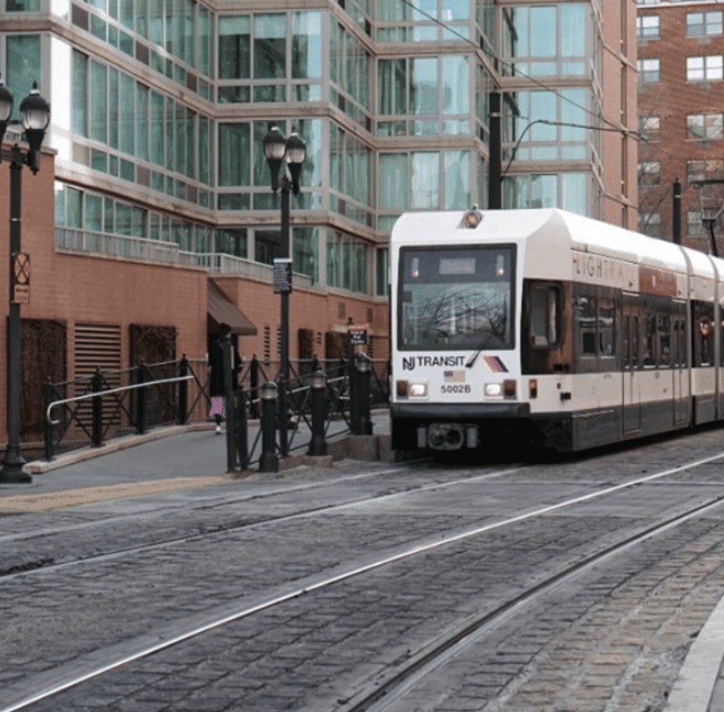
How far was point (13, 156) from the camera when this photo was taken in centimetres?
2082

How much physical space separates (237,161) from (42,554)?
35.3 metres

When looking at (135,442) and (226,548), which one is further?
(135,442)

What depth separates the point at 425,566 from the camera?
40.7 feet

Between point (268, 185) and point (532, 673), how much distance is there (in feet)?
132

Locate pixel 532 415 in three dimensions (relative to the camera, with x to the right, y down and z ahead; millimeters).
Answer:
(2256, 790, 23504)

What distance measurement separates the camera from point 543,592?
433 inches

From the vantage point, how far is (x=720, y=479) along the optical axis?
819 inches

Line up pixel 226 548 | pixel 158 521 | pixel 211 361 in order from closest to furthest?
pixel 226 548, pixel 158 521, pixel 211 361

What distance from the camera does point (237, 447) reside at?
74.0 feet

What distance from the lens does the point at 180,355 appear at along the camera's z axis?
3259 centimetres

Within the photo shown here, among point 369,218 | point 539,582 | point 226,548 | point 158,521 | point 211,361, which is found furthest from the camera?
point 369,218

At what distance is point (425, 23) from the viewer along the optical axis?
5604 centimetres

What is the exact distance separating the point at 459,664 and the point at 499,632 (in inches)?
41.1

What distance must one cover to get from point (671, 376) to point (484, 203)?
92.5 feet

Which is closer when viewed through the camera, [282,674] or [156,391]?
[282,674]

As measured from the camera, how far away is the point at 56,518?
1649 centimetres

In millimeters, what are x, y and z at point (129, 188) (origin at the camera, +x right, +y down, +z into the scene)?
(-5085, -3659, 38626)

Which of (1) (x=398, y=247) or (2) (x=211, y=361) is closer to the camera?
(1) (x=398, y=247)

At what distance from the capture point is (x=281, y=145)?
81.1ft

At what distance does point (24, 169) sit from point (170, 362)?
3.96 metres

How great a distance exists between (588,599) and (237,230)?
3813 cm

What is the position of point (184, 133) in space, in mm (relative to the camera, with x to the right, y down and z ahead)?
(-4418, -5547, 44099)
